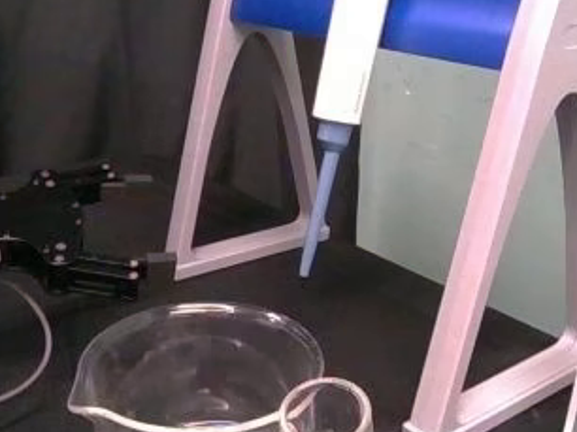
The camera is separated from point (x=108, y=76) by 89.9 cm.
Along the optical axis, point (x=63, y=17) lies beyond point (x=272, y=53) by 23.3 cm.
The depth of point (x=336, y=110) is 44.2 cm.
